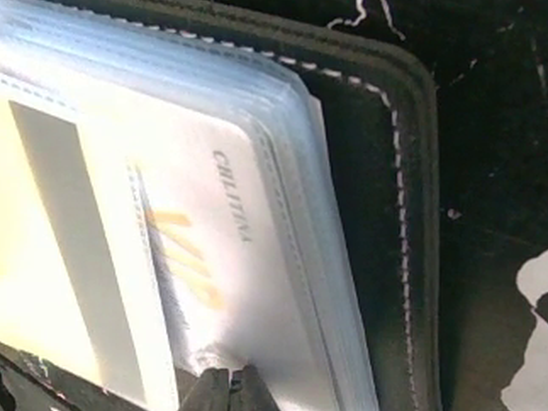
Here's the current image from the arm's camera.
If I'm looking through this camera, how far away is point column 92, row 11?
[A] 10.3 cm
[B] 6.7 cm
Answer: A
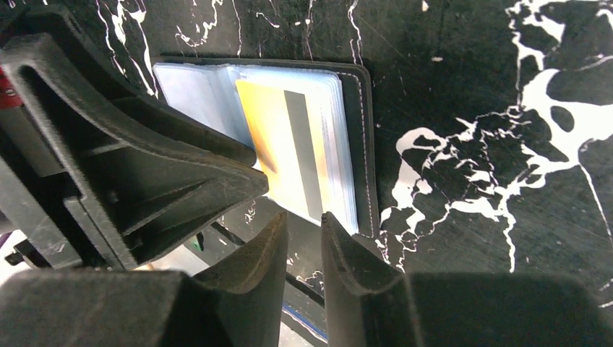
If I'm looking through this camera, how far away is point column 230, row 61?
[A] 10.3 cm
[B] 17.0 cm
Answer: B
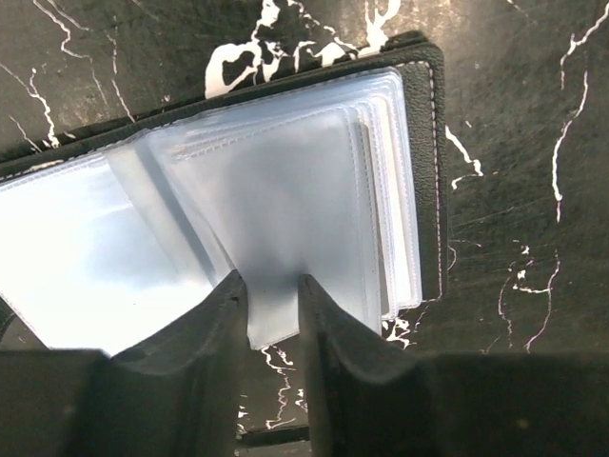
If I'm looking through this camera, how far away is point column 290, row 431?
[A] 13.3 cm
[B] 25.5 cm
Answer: B
